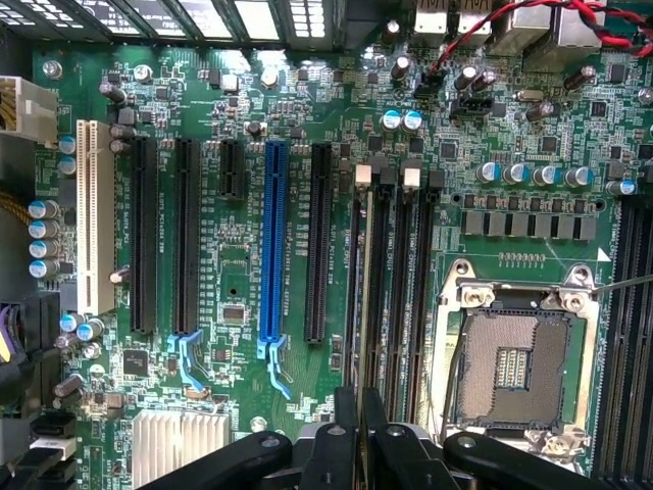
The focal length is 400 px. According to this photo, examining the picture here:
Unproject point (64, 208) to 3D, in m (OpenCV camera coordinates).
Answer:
(-0.123, -0.019, 0.187)

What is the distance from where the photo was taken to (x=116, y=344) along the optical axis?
0.195 metres

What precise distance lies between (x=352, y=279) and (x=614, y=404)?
0.141 metres

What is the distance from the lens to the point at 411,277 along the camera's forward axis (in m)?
0.189

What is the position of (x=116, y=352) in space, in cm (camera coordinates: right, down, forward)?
(-10.2, 5.0, 19.5)

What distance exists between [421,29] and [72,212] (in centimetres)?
17.7

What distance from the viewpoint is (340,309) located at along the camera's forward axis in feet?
0.628

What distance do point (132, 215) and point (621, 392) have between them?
0.248 metres

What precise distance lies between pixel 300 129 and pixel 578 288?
0.488ft

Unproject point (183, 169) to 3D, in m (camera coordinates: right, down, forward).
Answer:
(-0.065, -0.036, 0.182)

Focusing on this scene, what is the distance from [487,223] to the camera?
18.2 cm

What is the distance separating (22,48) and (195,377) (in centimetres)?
17.2

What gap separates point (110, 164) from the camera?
0.593 ft

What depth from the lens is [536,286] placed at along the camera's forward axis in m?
0.187

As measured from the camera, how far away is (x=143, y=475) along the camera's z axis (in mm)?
193

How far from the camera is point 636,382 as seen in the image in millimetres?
189

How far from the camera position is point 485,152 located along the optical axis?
184mm

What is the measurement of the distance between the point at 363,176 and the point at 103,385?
162 millimetres
